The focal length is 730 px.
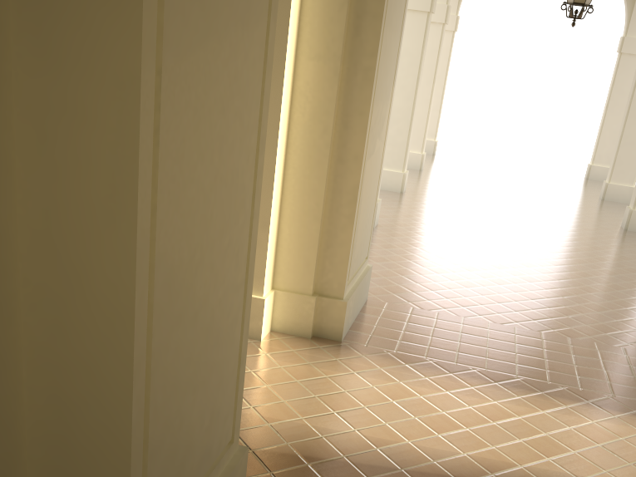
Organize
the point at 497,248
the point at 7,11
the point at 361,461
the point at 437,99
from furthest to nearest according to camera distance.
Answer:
the point at 437,99
the point at 497,248
the point at 361,461
the point at 7,11

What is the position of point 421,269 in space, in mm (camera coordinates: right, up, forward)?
(1437, -436, 10171)

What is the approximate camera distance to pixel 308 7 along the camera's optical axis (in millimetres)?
6580

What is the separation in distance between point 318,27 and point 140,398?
4.61 meters

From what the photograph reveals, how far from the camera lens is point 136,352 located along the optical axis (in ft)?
8.64

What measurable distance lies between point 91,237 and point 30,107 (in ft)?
1.50

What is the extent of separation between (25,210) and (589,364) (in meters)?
6.32

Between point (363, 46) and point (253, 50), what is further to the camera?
point (363, 46)

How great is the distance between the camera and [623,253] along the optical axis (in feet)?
42.0

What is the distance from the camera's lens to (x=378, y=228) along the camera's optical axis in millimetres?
12301

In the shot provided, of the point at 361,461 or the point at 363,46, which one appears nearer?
the point at 361,461

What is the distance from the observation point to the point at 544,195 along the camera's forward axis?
18090 millimetres

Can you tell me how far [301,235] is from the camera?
7.03m

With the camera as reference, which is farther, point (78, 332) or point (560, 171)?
point (560, 171)

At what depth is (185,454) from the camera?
3.32m

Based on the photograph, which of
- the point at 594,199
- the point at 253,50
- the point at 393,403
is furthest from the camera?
the point at 594,199

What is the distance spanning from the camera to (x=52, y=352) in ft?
8.83

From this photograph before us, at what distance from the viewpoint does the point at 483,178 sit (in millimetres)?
19659

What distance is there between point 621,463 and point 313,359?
2785mm

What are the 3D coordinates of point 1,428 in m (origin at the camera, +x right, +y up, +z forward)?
(-1.18, -0.70, 2.65)

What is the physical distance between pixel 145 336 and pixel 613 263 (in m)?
10.8

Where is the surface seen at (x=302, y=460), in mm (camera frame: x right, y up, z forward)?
(-112, -1550, 4946)

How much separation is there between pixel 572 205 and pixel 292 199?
1190cm
